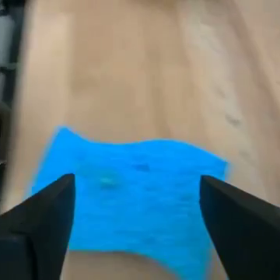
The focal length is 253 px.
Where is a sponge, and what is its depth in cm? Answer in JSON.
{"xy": [128, 218], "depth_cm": 14.4}
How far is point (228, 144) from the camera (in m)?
0.150
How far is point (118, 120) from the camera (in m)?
0.173
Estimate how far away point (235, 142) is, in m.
0.149
